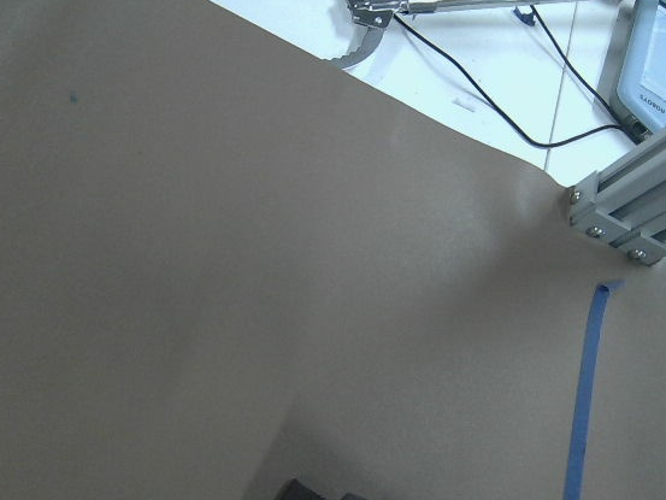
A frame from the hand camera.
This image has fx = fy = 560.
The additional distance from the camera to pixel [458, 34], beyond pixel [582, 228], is 202 millimetres.
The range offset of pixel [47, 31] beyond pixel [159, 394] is 54 millimetres.
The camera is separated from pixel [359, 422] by 271 millimetres.
